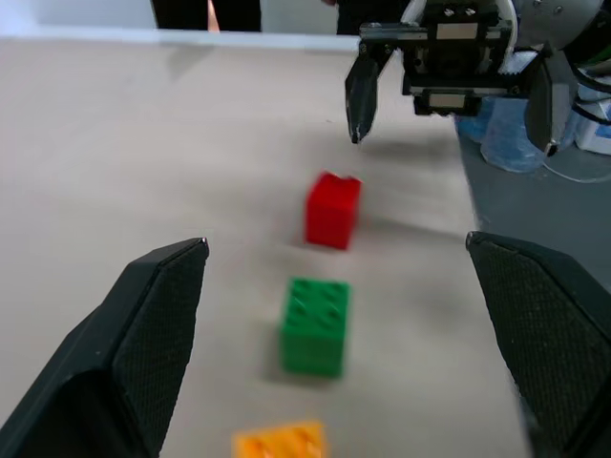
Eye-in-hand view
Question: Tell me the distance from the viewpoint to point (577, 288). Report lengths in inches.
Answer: 2.6in.

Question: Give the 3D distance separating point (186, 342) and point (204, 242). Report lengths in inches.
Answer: 1.1in.

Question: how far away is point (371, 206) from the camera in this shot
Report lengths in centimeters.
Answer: 28.1cm.

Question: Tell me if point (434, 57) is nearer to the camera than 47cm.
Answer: Yes.

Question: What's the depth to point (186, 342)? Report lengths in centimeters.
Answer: 8.3cm.

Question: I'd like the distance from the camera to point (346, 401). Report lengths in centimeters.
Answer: 16.8cm.

